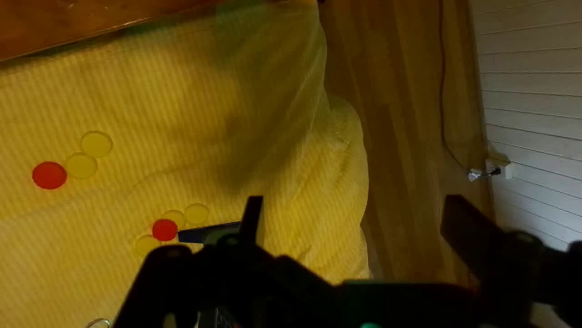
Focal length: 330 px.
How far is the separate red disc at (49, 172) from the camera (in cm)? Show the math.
True size ~ 3.4 cm
Edges: (49, 161), (49, 189)
Size in the image = 189 - 161 = 28 px
Depth = focal length * true size / size in the image = 330 * 3.4 / 28 = 40.1 cm
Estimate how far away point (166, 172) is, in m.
0.425
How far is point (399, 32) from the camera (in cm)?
128.8
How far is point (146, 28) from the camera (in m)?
0.374
